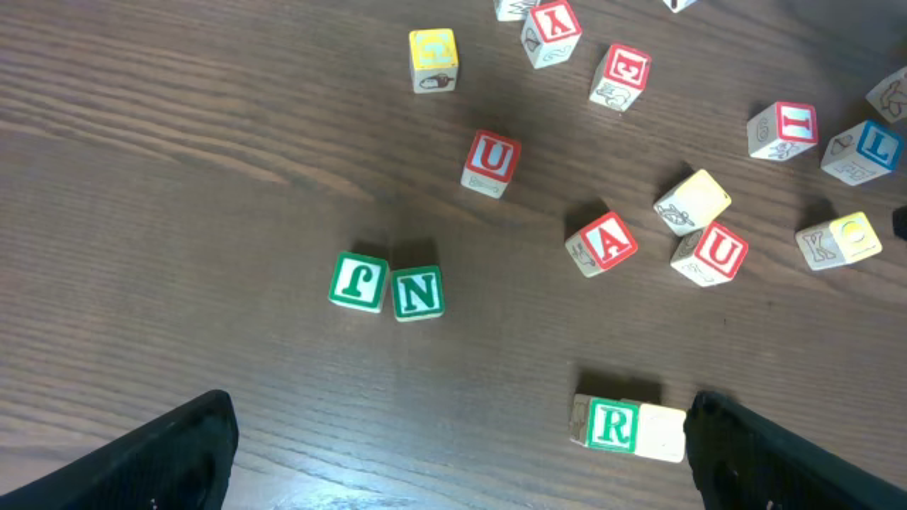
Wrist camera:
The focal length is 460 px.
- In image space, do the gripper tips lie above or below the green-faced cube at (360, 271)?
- below
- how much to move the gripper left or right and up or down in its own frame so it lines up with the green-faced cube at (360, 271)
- left 5.6 centimeters, down 5.7 centimeters
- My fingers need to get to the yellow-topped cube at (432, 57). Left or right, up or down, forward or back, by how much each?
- left 1.6 centimeters, up 5.6 centimeters, forward 26.5 centimeters
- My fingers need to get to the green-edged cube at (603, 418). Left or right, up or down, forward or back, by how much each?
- right 8.7 centimeters, down 13.3 centimeters, forward 13.0 centimeters
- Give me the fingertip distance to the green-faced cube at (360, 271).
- roughly 18.8 centimeters
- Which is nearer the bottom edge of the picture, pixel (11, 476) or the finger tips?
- pixel (11, 476)
